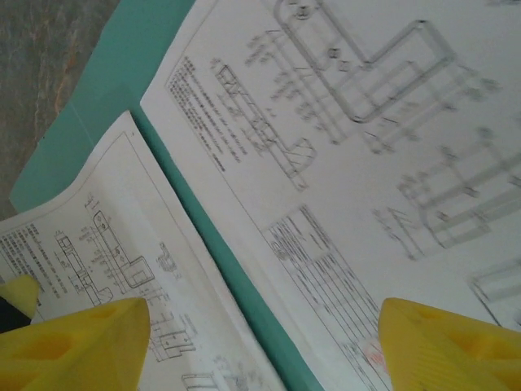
gripper to the top sheet at (344,138): go left or go right? Right, judging by the image.
the depth at the top sheet at (344,138)? (in centimetres) It's 14.2 centimeters away.
For the hand to aim right at the top sheet at (344,138), up or down according to its camera? Up, in the camera frame.
